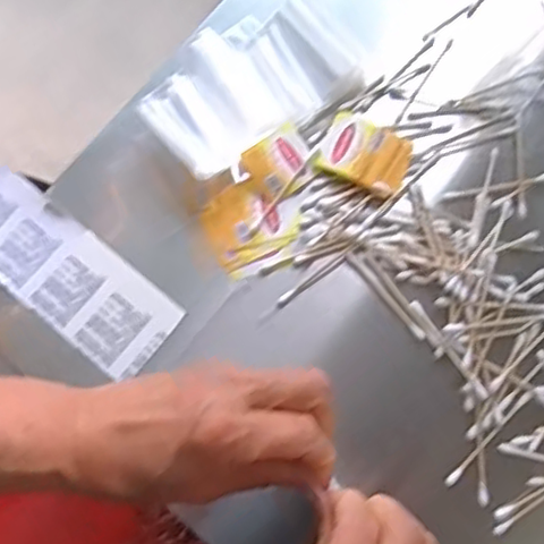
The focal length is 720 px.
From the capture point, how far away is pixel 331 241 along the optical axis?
46.0 cm

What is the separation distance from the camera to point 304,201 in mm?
470

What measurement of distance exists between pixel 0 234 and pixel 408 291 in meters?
0.269

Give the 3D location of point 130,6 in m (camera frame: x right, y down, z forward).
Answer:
(-0.204, -0.384, 1.053)

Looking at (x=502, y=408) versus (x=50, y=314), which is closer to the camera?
(x=502, y=408)

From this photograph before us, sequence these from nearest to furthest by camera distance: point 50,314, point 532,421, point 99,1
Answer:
point 532,421, point 50,314, point 99,1

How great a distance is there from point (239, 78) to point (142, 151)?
0.271ft

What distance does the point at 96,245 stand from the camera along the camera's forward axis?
47.8 cm

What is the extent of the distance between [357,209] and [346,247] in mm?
27

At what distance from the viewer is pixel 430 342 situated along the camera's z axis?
43.7 cm

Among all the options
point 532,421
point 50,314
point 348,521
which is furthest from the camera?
point 50,314

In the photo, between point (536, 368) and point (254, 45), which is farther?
point (254, 45)

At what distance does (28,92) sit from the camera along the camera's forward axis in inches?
41.94

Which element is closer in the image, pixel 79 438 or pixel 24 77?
pixel 79 438

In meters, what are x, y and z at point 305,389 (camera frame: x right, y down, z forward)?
(0.016, 0.054, 0.336)

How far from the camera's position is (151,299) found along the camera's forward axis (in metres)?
0.466

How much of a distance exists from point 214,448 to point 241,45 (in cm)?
29.0

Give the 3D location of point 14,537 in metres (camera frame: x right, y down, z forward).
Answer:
(-0.270, 0.279, 0.774)

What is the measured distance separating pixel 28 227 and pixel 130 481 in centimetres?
22.4

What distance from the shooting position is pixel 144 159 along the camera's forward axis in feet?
1.635

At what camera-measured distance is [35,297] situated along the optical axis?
0.472 m

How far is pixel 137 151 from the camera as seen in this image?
497 mm

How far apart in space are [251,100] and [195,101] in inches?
1.45
